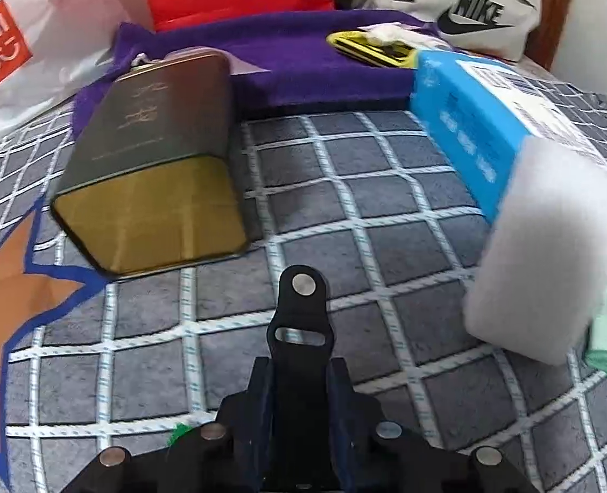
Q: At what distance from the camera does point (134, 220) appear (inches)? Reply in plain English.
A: Around 4.8 in.
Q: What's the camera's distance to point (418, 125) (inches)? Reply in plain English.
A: Around 9.0 in.
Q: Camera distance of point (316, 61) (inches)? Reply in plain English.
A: 11.5 in.
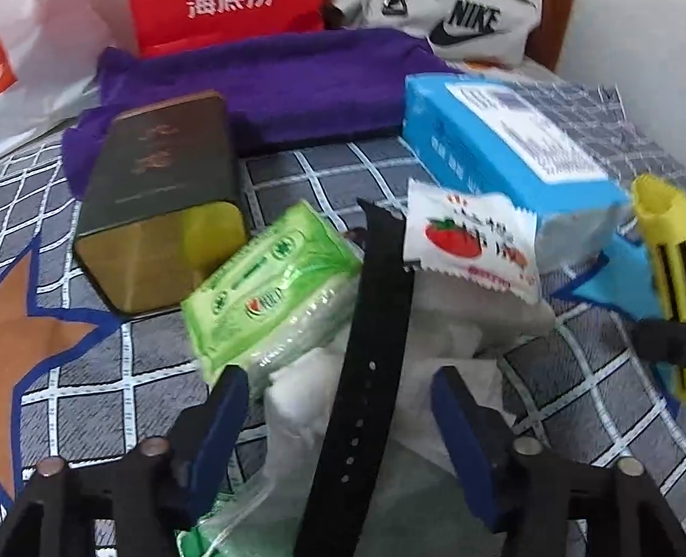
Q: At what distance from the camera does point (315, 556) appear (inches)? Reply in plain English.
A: Around 3.7 in.
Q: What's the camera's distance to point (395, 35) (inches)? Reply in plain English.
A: Around 15.3 in.
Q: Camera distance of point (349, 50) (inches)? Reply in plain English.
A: 15.5 in.
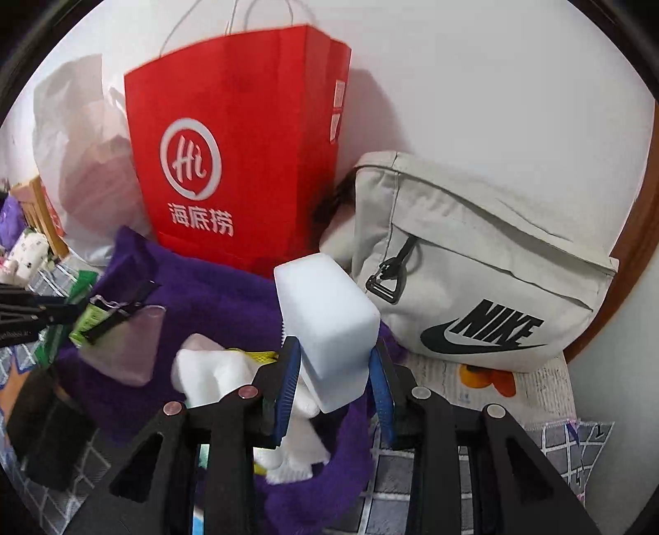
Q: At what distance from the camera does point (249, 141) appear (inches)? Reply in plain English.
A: Around 6.8 in.
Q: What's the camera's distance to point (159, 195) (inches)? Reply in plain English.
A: Around 9.1 in.
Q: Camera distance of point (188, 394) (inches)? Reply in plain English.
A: 5.1 in.
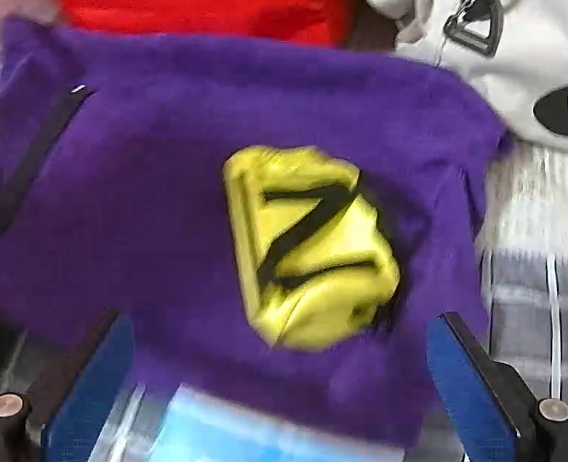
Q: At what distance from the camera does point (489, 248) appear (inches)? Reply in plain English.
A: Around 9.1 in.
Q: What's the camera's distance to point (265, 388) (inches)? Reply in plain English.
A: Around 8.0 in.
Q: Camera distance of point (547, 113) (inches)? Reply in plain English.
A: 9.0 in.
